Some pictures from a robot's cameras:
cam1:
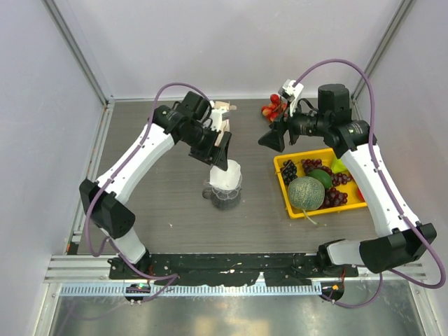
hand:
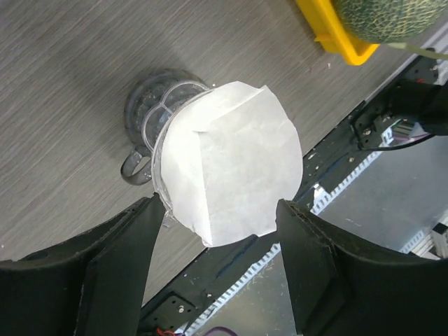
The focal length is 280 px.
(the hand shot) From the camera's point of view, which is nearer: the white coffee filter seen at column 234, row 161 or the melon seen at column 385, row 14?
the white coffee filter
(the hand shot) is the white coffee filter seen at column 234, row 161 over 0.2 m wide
nope
